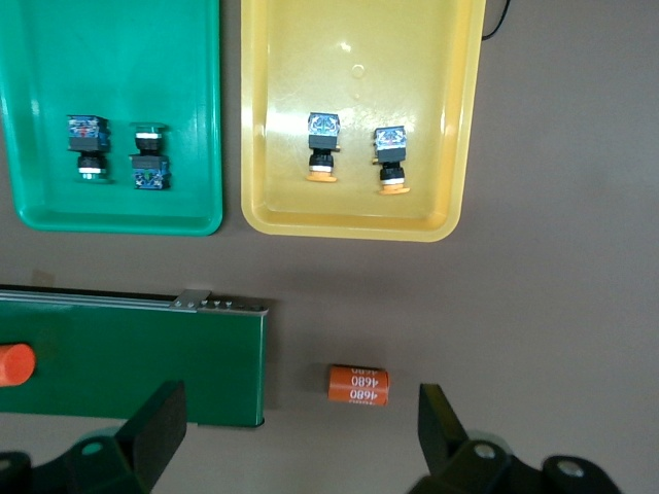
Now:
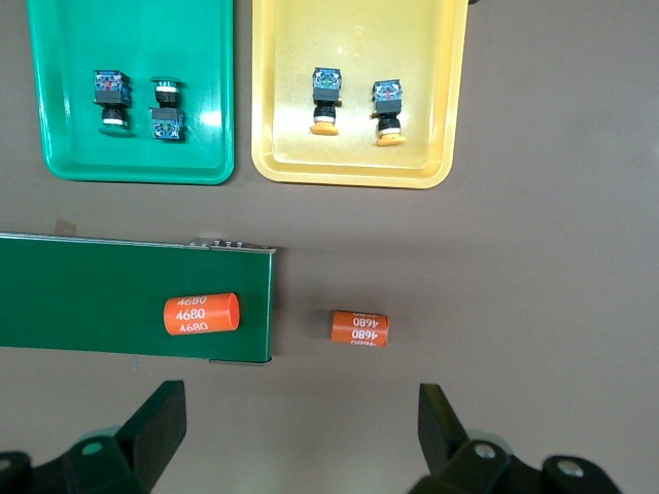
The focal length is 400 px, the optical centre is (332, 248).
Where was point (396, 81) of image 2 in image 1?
[400, 128]
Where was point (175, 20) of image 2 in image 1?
[156, 57]
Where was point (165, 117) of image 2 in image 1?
[146, 166]
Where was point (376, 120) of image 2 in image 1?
[378, 168]
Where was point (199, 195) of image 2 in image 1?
[185, 245]
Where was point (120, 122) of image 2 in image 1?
[98, 171]
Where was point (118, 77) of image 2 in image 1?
[94, 122]
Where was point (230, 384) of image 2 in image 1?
[221, 438]
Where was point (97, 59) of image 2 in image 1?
[71, 99]
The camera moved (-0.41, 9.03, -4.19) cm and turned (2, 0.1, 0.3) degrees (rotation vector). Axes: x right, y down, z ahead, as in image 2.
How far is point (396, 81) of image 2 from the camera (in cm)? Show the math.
In image 1: (400, 128)
Lens distortion: small
With the camera's turn undone = (400, 128) rotated by (-2, -0.1, -0.3) degrees = (398, 143)
Parallax in y = 143 - 81 = 62 px
Pixels from centre = 143 - 248 = -105 px
Depth = (focal length * move down - pixels from centre * move ahead) / parallax = (400 * 9.03 - (-105) * (-4.19)) / 62 = (3612 - 439.95) / 62 = 3172.05 / 62 = 51.2 cm
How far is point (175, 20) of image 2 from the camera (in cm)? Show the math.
In image 1: (156, 57)
Lens distortion: small
With the camera's turn undone = (156, 57) rotated by (-2, -0.1, -0.3) degrees = (157, 75)
Parallax in y = 75 - 20 = 55 px
Pixels from centre = 75 - 248 = -173 px
Depth = (focal length * move down - pixels from centre * move ahead) / parallax = (400 * 9.03 - (-173) * (-4.19)) / 55 = (3612 - 724.87) / 55 = 2887.13 / 55 = 52.5 cm
